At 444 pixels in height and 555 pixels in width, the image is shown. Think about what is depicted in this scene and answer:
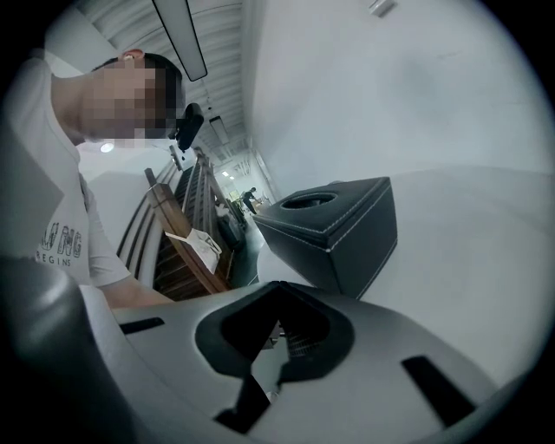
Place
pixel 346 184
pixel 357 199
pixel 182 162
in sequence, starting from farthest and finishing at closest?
pixel 182 162 > pixel 346 184 > pixel 357 199

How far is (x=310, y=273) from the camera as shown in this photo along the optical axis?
14.2 cm

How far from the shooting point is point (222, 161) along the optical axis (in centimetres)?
454.5

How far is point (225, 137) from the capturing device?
2.552 m

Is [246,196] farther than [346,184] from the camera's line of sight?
Yes

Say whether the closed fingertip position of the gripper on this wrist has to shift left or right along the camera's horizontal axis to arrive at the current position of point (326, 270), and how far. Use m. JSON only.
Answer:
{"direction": "right", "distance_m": 0.045}

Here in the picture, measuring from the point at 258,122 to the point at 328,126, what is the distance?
5.290 ft

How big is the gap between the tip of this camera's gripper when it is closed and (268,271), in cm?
13.7

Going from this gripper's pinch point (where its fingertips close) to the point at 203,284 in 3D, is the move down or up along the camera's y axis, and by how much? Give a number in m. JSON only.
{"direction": "down", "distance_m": 0.518}

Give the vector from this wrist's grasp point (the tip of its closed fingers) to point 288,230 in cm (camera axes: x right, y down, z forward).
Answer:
(1.6, -4.2, 2.2)

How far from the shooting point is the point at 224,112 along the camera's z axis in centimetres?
204.3

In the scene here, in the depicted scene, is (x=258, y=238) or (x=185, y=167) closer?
(x=258, y=238)

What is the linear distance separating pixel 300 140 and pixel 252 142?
2.449m

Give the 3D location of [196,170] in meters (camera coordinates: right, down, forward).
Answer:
(-1.452, -0.848, 1.988)

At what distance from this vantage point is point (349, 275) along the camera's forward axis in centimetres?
9.7

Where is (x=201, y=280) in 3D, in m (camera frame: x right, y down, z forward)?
(-0.676, 0.535, 0.978)

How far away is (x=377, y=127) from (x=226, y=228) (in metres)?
2.391

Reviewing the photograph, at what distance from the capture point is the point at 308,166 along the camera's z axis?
3.858 ft

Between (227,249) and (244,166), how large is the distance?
3.900 m

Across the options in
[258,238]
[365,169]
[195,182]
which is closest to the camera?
[365,169]

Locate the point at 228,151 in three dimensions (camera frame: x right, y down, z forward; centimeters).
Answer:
(-170.6, -226.1, 393.1)

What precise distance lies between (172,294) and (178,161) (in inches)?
201.56

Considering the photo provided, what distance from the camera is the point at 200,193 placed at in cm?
178.3

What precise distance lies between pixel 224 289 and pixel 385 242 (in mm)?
1264

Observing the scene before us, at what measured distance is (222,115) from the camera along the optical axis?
2126mm

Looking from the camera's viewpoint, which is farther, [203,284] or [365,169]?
[203,284]

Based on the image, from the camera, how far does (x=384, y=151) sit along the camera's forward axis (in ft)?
1.439
